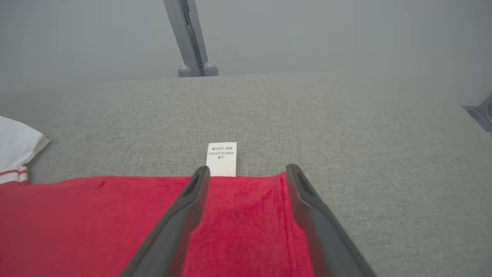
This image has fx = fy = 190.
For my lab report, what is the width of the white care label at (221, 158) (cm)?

2.5 centimetres

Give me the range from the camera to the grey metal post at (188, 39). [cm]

48.8 centimetres

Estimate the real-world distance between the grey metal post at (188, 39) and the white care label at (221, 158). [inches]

18.2 inches

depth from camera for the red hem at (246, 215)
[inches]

5.5 inches

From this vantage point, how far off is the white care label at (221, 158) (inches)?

6.3 inches

